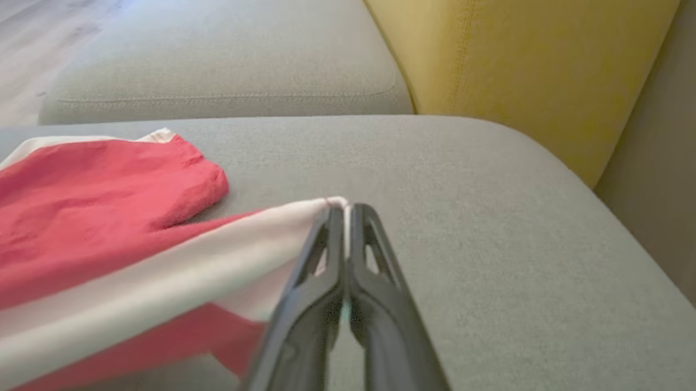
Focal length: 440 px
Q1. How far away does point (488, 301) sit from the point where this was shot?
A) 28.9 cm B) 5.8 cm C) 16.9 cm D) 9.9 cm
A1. A

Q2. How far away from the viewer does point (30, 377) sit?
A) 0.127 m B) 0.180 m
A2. B

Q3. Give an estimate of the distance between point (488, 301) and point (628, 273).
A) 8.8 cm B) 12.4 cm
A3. B

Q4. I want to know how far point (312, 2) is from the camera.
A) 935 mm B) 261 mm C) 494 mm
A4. A

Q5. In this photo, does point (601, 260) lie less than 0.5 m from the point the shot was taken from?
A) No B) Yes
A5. B

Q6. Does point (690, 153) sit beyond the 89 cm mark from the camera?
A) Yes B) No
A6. B

